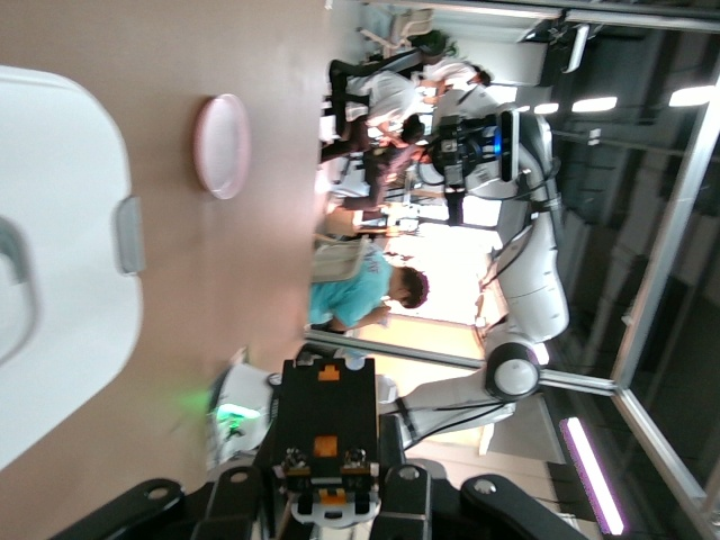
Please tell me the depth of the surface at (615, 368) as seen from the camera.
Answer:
around 142.6 cm
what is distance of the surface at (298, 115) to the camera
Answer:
around 116.2 cm
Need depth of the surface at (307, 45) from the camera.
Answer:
around 115.3 cm
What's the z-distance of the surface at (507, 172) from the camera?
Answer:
around 56.3 cm
